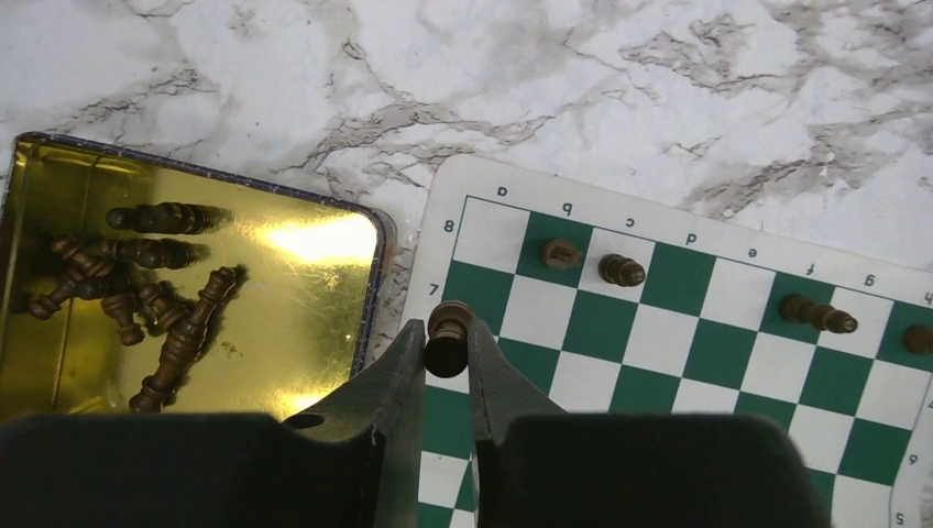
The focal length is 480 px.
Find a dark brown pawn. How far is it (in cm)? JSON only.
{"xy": [189, 329], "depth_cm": 25.3}
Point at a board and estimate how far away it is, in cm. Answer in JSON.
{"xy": [681, 343], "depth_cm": 27.8}
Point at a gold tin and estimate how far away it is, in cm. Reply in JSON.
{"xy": [306, 241], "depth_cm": 26.6}
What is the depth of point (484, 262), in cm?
27.0
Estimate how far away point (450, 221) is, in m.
0.27
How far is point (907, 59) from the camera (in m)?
0.27
